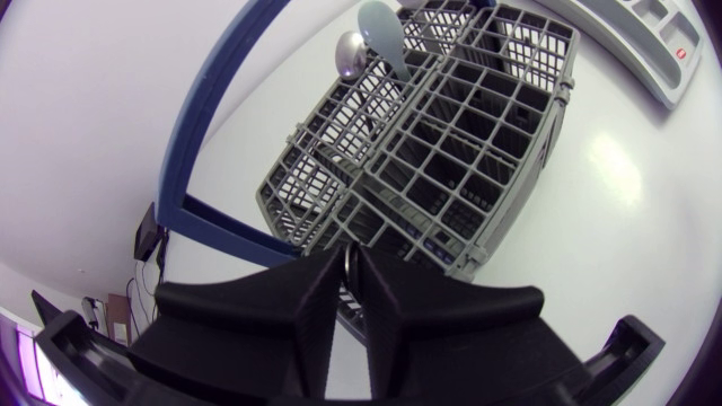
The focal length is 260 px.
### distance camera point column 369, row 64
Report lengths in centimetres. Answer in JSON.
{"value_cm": 16.9}

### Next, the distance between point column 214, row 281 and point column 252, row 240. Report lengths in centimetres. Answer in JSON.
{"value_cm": 37.6}

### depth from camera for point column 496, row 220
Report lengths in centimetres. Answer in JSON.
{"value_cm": 9.0}

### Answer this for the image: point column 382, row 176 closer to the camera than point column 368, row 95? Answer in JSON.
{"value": true}

